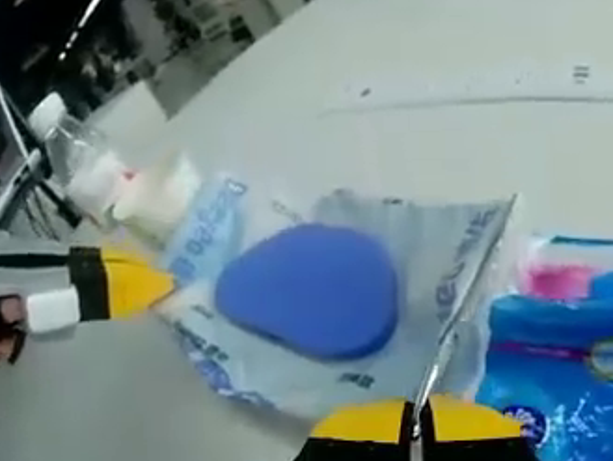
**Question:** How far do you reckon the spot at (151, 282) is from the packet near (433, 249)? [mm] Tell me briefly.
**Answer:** approx 158 millimetres

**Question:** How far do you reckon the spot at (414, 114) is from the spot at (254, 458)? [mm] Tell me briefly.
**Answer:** approx 262 millimetres

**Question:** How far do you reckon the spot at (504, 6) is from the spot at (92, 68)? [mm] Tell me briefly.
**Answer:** approx 5445 millimetres

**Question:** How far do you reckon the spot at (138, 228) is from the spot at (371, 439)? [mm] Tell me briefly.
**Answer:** approx 213 millimetres

